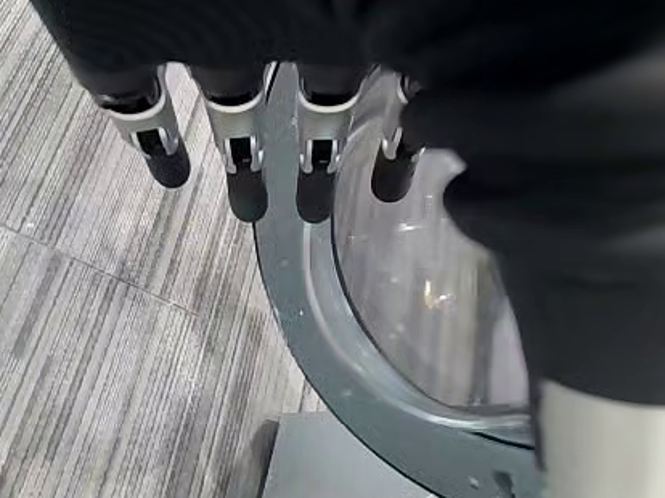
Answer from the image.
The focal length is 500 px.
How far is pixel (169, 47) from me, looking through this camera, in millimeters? 77 millimeters
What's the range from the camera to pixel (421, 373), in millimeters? 400 millimeters
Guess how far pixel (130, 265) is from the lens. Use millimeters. 587 millimeters
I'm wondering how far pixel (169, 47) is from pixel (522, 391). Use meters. 0.362 meters
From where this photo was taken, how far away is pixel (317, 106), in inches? 5.8 inches
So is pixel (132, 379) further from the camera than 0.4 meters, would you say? yep
